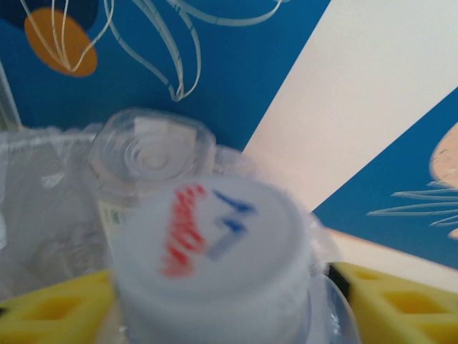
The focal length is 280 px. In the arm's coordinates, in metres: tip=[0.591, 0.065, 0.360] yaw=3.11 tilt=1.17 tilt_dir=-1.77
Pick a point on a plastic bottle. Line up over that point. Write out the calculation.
Plastic bottle: at (215, 266)
Where the gripper would land: (234, 276)
Gap right in the picture ≈ -0.012 m
Gap up in the picture ≈ -0.005 m (as if seen from straight overhead; perspective puts the point's pixel above the landing spot)
Picture right, in the arm's axes = (cos(yaw), sin(yaw)) = (cos(3.11), sin(3.11)) = (-1.000, 0.032)
Picture up, in the arm's axes = (-sin(yaw), cos(yaw)) = (-0.032, -1.000)
Move = gap right * picture right + gap up * picture up = -0.012 * (-1.000, 0.032) + (-0.005) * (-0.032, -1.000) = (0.012, 0.005) m
Goal = tip + move = (0.591, 0.065) + (0.012, 0.005) = (0.603, 0.070) m
Distance to move = sqrt(0.012^2 + 0.005^2) = 0.013 m
Lined up before moving (within 0.02 m)? 0.013 < 0.02, so yes
